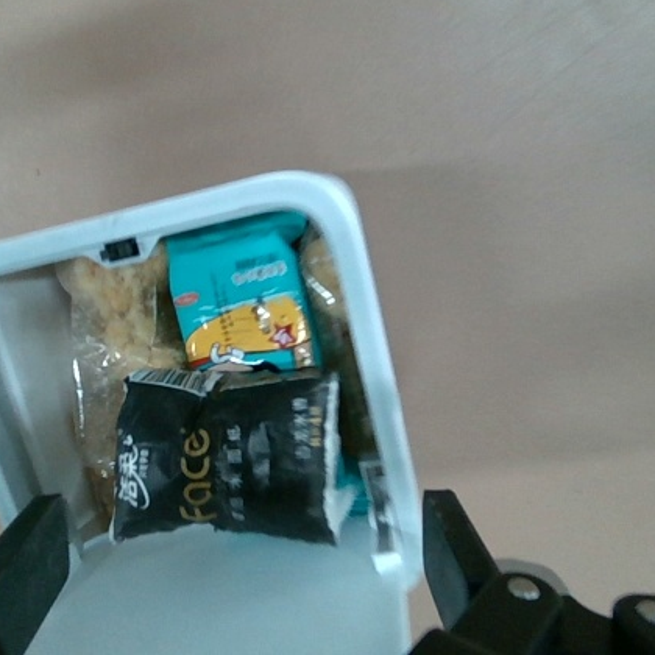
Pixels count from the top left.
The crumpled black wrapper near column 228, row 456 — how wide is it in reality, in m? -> 0.052 meters
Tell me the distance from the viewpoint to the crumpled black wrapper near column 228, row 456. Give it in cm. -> 19.3 centimeters
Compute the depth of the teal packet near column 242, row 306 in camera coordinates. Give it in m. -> 0.210 meters
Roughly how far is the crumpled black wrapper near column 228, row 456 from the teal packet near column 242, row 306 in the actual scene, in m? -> 0.050 meters
